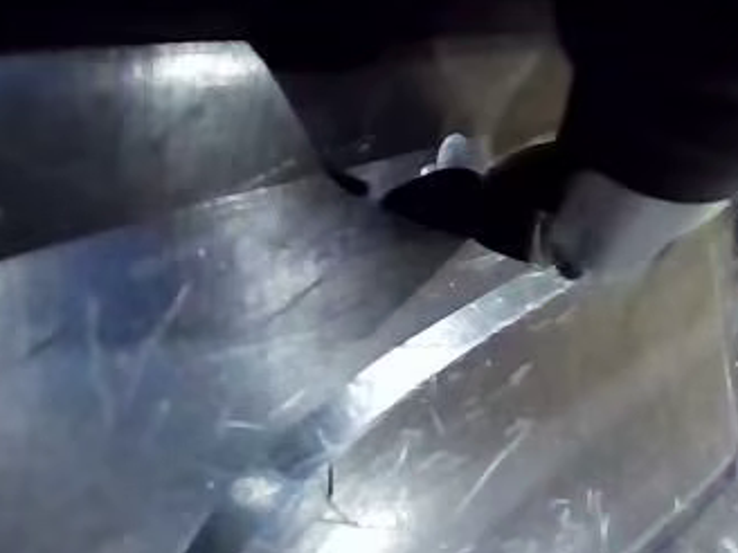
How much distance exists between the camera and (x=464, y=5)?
99 mm

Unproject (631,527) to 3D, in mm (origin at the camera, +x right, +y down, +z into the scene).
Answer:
(60, 58, 171)

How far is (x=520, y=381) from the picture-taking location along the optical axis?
0.149 metres

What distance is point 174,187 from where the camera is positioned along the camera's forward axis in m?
0.087

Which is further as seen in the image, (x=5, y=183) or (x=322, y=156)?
(x=322, y=156)

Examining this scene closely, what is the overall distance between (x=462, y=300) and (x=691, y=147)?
2.81 inches

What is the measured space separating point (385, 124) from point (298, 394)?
4.2cm

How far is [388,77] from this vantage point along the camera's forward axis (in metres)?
0.101

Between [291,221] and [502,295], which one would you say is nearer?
[291,221]

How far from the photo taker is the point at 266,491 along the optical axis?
96 millimetres

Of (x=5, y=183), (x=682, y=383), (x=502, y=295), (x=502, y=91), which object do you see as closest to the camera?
(x=5, y=183)

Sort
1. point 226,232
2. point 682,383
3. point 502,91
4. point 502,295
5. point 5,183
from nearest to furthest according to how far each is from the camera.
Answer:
point 5,183, point 226,232, point 502,91, point 502,295, point 682,383

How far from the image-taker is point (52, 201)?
76 mm

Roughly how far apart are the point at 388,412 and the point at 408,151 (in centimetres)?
4.4

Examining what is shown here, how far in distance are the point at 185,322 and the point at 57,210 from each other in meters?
0.023

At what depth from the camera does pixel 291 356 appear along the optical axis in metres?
0.105

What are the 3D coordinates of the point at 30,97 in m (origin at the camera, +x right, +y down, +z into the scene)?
(-0.036, -0.019, 0.073)

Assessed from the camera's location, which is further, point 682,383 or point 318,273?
point 682,383

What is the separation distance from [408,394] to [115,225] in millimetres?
64

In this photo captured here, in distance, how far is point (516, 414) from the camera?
14.8 cm

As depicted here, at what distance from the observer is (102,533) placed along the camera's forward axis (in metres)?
0.081

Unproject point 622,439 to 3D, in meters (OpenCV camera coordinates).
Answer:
(0.058, 0.038, 0.171)
